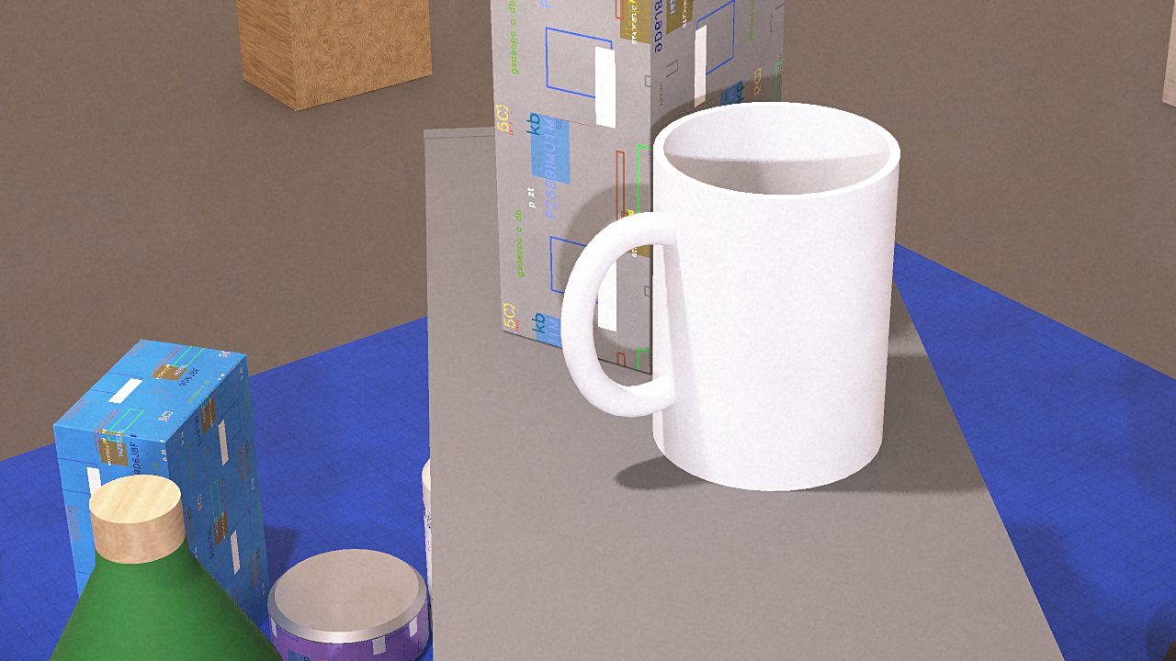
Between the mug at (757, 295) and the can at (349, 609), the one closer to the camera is the mug.
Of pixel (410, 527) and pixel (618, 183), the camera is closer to pixel (618, 183).
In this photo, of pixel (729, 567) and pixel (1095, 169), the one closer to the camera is pixel (729, 567).
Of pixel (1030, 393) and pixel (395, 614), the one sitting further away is pixel (1030, 393).
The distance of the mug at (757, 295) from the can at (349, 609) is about 53.1 centimetres.
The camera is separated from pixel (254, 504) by 113.6 centimetres.
